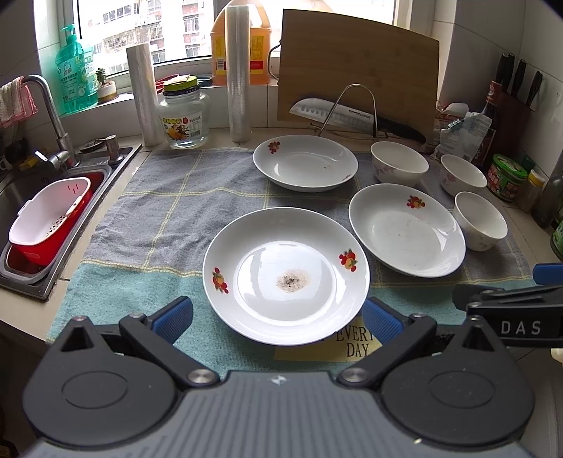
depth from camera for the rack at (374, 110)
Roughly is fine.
457 mm.
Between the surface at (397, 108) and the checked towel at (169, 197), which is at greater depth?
The surface at (397, 108).
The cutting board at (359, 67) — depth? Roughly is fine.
438 mm.
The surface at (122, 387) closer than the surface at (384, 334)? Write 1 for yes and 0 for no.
1
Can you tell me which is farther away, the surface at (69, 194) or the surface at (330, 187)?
The surface at (69, 194).
